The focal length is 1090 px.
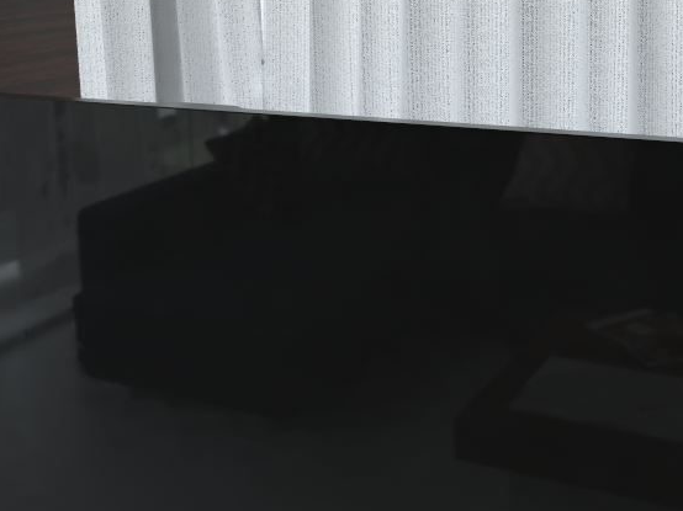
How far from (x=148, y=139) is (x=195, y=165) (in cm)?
6

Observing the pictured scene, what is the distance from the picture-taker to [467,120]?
232 centimetres

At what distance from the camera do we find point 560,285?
87 cm

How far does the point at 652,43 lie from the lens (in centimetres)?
207

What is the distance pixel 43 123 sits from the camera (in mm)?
1094

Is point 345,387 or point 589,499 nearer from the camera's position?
point 589,499

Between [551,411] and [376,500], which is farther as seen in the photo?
[376,500]

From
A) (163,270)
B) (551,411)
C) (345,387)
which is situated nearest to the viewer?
(551,411)

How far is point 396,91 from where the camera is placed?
2.45 m

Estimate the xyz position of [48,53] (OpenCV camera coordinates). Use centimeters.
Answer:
(-50, -34, 182)

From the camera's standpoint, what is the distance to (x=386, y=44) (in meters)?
2.41

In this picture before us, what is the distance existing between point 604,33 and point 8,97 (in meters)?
1.38

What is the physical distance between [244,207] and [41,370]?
34cm

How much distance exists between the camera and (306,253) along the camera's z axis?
0.98 meters

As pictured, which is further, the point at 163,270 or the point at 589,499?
the point at 163,270

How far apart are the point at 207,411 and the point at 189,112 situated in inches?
11.7

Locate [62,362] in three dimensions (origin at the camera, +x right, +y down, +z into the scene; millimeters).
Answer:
(-294, 111, 1171)

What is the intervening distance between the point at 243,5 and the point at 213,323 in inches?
64.0

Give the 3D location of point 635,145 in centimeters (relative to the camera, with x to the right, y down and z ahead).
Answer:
(22, -8, 81)

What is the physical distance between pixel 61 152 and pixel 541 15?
134 centimetres

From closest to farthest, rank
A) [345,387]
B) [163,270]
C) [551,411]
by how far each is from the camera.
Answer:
[551,411]
[345,387]
[163,270]

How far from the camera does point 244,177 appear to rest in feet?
3.26

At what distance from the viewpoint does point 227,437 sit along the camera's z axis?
3.56 feet
